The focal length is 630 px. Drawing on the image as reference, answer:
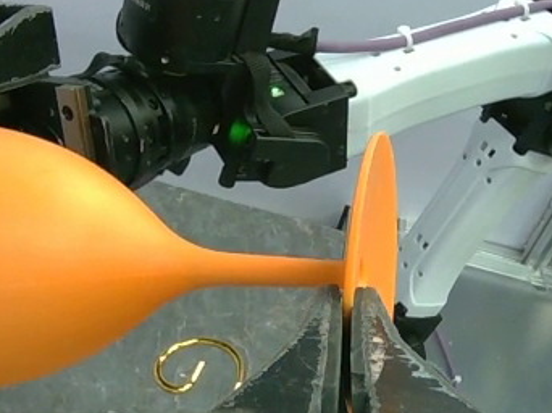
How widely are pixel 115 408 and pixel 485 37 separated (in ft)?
1.540

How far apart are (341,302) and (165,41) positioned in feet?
0.706

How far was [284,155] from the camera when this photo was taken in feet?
1.167

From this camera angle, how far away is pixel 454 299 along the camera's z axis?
83.5cm

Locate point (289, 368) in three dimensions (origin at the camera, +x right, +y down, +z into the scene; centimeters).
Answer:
(0.2, 2.5, 9.5)

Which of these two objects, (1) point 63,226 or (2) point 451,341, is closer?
(1) point 63,226

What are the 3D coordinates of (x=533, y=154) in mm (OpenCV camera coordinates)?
(209, -43, 491)

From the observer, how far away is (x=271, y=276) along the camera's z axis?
0.160m

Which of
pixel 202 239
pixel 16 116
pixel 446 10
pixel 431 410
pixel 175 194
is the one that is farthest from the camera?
pixel 175 194

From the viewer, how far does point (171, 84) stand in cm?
33.0

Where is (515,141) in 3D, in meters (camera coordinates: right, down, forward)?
(0.192, -0.053, 0.487)

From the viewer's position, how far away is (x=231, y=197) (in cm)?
94.7

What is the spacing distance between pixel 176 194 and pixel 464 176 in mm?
467

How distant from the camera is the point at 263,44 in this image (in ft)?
1.118

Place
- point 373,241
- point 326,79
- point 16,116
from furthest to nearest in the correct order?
1. point 326,79
2. point 16,116
3. point 373,241

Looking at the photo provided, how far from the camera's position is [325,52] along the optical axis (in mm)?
404

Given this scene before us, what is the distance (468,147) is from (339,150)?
19.2cm

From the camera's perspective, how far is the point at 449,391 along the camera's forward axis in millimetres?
85

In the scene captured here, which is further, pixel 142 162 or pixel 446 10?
pixel 446 10

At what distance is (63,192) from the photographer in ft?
0.563

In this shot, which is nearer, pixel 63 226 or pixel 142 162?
pixel 63 226

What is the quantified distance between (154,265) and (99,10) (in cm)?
73.9
